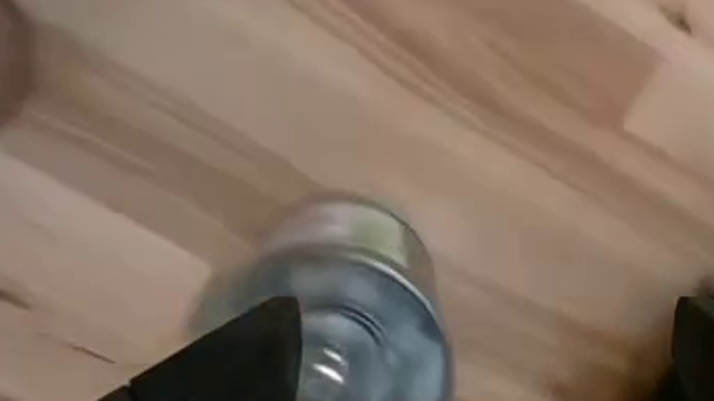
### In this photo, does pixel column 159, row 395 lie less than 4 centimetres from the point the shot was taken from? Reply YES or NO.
NO

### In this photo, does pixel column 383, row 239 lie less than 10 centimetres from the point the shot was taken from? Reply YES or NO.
NO

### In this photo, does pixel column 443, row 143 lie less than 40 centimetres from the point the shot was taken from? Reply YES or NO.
YES

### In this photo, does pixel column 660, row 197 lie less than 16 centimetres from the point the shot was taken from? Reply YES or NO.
NO

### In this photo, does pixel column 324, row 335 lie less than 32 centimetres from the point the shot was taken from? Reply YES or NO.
YES

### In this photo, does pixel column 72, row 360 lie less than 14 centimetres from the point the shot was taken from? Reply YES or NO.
NO

